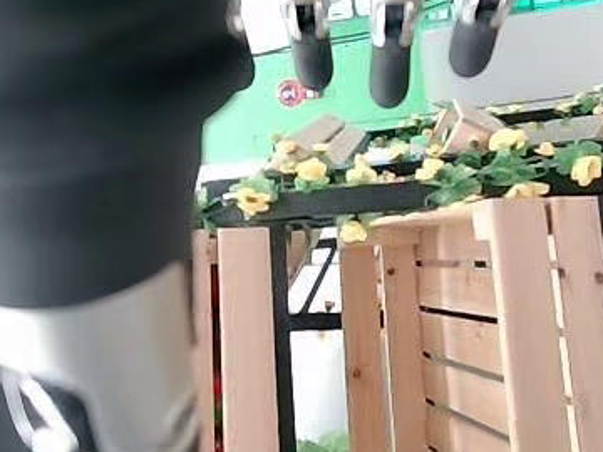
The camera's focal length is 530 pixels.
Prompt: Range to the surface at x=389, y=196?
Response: The depth is 684 mm.

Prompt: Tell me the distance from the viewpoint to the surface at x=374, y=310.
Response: I'd say 1041 mm.

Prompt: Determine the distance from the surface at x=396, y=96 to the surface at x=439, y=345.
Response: roughly 884 mm

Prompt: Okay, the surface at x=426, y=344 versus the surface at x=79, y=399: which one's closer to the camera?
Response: the surface at x=79, y=399

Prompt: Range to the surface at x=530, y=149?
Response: Looks like 643 mm.

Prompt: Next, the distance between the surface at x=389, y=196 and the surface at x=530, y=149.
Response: 182 mm

